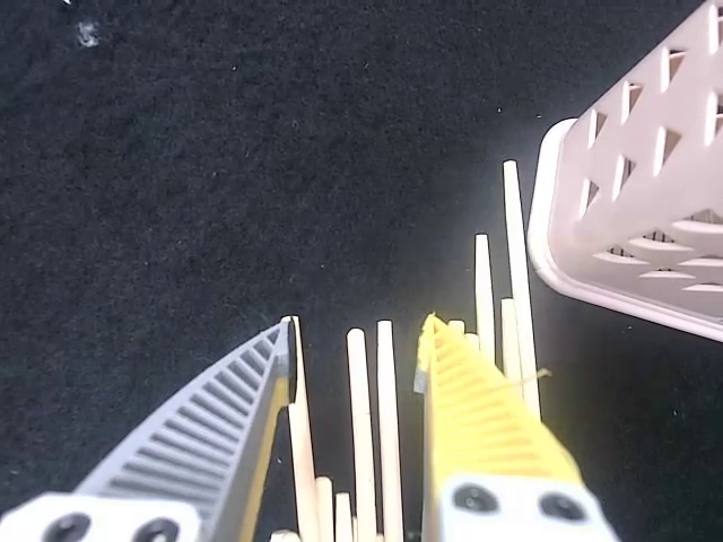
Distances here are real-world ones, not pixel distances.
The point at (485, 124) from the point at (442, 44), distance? 0.038 m.
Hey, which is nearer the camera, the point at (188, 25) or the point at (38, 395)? The point at (38, 395).
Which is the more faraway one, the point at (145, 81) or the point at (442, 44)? The point at (442, 44).
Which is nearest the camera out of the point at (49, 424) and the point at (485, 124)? The point at (49, 424).
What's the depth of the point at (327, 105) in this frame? 0.187 m.
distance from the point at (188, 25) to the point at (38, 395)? 0.131 m.
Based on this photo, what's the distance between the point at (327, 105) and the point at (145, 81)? 0.062 m.
